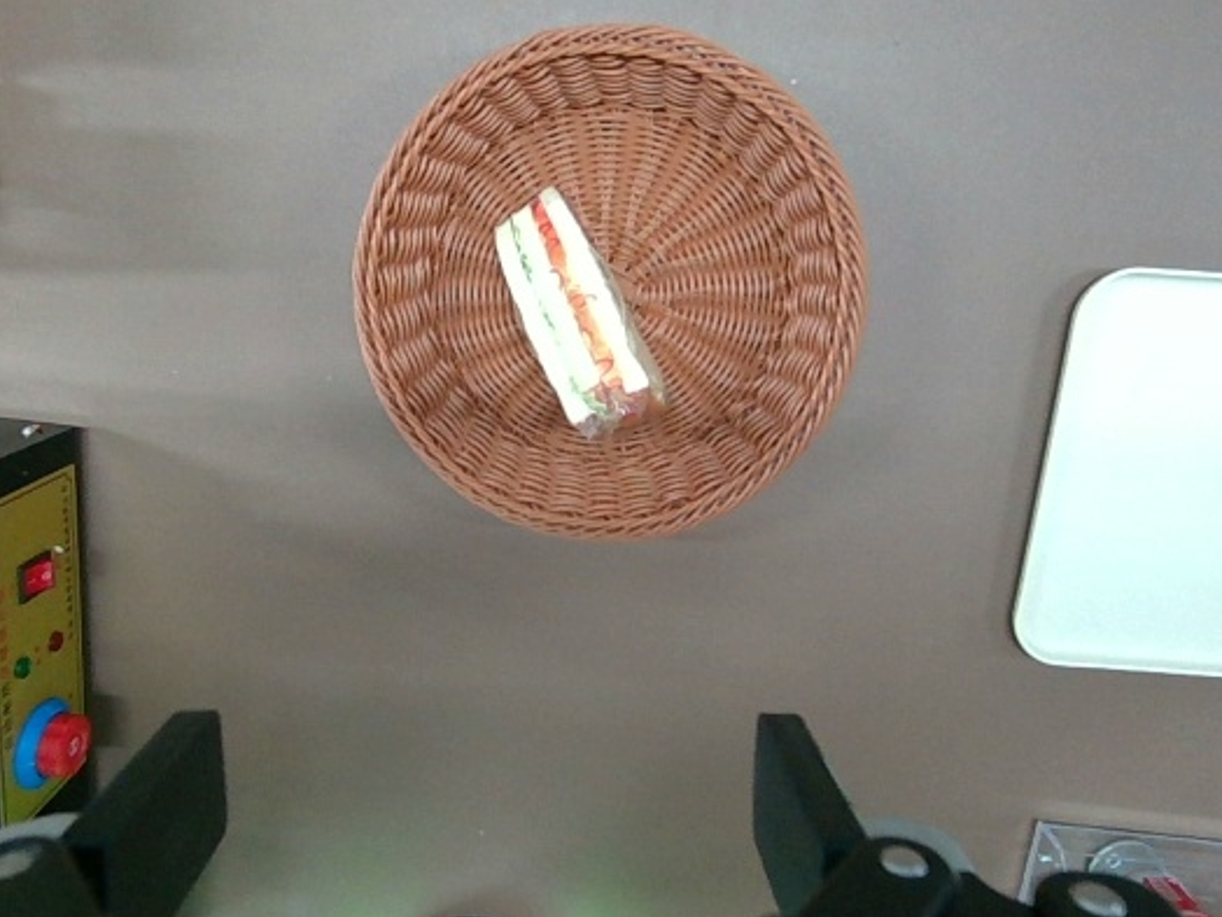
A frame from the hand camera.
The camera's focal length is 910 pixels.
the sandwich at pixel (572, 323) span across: 5.5 centimetres.
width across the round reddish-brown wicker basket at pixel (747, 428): 29.3 centimetres.
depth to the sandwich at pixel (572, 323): 48.0 centimetres.
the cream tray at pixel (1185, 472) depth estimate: 57.9 centimetres.
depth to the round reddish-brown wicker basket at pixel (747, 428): 56.1 centimetres.
